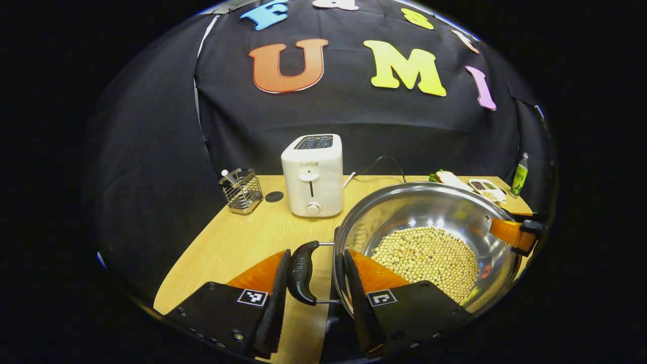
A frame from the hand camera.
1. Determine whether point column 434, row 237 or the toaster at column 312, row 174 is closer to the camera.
point column 434, row 237
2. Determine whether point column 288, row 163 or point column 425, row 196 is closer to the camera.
point column 425, row 196
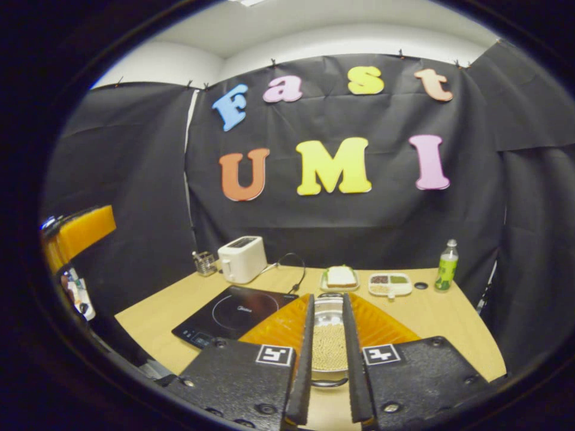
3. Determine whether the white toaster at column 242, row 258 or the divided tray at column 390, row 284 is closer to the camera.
divided tray
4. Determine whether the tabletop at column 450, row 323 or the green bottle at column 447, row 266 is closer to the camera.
tabletop
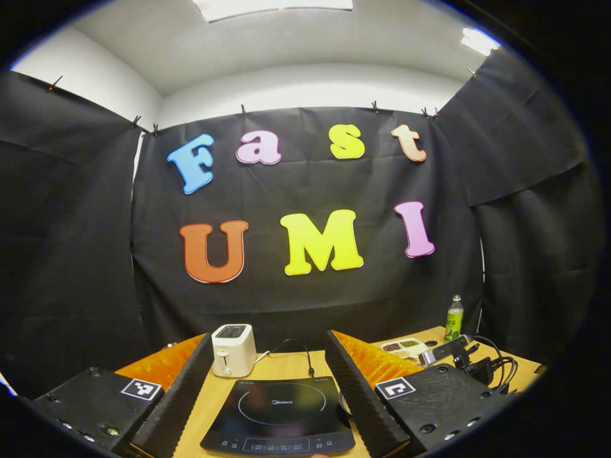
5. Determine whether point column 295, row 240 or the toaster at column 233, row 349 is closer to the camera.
toaster at column 233, row 349
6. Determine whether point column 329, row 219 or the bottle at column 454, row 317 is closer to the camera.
bottle at column 454, row 317
